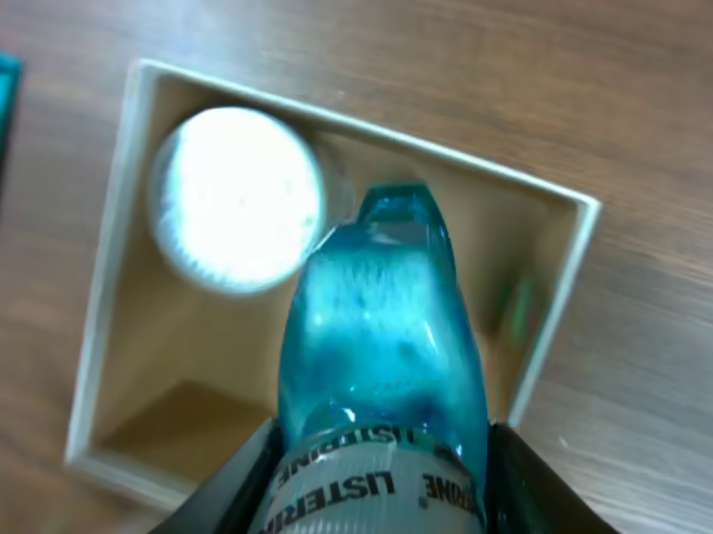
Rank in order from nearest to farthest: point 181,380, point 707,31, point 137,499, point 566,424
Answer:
1. point 707,31
2. point 566,424
3. point 181,380
4. point 137,499

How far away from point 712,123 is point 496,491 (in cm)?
26.6

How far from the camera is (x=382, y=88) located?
0.28m

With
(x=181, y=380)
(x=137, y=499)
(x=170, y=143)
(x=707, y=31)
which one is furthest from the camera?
(x=137, y=499)

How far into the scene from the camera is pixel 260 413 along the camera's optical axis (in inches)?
12.87

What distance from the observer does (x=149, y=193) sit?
0.721ft

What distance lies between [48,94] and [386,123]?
0.22 meters

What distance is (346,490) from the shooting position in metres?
0.06

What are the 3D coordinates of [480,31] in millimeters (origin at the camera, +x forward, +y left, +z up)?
(262, -69, 131)

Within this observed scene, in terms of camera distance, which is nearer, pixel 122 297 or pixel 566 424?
pixel 122 297

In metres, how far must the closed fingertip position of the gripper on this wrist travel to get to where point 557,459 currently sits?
0.25

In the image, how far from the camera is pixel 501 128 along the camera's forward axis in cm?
26.8

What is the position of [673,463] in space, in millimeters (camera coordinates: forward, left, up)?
(278, -194, -121)

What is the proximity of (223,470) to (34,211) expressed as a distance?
1.095 feet

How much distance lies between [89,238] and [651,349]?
1.182 feet

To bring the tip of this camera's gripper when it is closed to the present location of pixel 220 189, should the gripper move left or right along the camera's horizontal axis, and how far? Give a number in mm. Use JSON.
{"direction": "left", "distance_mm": 68}

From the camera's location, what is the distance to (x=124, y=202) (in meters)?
0.21

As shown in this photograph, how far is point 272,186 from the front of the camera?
214 millimetres

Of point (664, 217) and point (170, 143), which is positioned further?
point (664, 217)

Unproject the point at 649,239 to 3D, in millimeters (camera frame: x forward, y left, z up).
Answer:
(261, -167, 16)

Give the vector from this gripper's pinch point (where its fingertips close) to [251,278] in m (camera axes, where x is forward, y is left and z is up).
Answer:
(0.130, 0.055, 0.029)

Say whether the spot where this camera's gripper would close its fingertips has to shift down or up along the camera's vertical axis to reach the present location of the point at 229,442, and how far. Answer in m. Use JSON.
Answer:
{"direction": "down", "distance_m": 0.073}

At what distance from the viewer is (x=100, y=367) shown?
0.23m

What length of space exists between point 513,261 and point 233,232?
158 mm

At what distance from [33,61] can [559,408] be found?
0.39 m

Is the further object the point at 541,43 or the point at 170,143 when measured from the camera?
the point at 541,43

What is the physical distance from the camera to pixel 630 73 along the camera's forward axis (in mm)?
249
